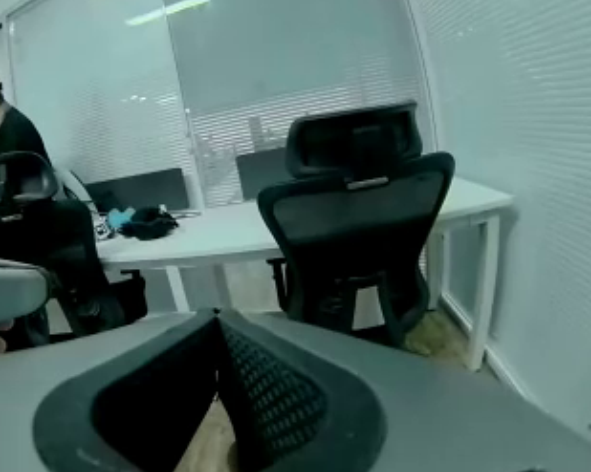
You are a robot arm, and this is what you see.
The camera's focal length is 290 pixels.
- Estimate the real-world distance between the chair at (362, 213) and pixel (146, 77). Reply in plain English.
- Approximately 1.379 meters.
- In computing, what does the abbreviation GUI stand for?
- Graphical user interface
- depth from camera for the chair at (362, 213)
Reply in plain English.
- About 0.780 meters.
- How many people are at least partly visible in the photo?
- One
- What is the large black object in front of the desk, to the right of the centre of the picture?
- An office chair
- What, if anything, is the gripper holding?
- Nothing
